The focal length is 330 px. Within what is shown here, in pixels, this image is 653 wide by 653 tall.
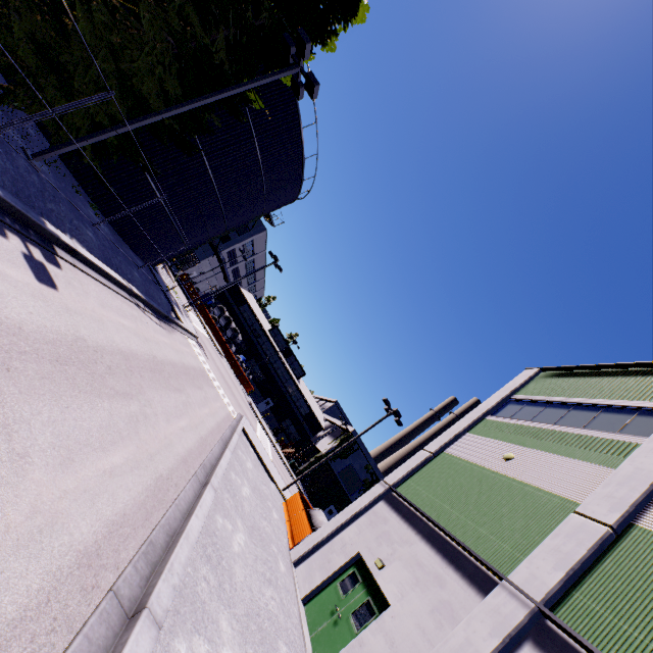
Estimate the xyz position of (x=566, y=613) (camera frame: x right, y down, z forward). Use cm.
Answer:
(479, 572, 651)

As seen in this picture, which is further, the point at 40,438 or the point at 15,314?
the point at 15,314

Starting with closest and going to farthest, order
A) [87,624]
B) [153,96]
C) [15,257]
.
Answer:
[87,624], [15,257], [153,96]

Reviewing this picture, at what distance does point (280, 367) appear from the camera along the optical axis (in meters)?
57.5

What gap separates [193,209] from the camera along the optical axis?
65.1ft

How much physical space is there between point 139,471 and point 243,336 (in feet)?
171

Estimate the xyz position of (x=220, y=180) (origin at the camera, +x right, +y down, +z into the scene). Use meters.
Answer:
(-6.24, -8.65, 19.30)

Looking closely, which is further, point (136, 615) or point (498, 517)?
point (498, 517)

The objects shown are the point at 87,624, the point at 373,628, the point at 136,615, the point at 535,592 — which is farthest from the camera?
the point at 373,628

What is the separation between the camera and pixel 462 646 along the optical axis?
268 inches

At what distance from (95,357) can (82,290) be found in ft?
8.58

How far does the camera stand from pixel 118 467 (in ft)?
18.1

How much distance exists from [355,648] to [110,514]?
25.3 ft

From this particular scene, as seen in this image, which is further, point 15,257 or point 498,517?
point 498,517

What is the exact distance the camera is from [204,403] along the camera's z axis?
15.5 m

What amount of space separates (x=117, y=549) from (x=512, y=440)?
13.3 metres

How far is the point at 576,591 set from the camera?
6773 millimetres

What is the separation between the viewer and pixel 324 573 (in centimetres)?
1177

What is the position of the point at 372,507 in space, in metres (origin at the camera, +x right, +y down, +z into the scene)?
(2.00, 7.79, 14.05)

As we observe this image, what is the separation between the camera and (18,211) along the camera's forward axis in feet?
22.8

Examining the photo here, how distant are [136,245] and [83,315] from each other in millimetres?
14094

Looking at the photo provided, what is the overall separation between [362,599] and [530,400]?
35.9ft

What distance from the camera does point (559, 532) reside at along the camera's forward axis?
7957 mm
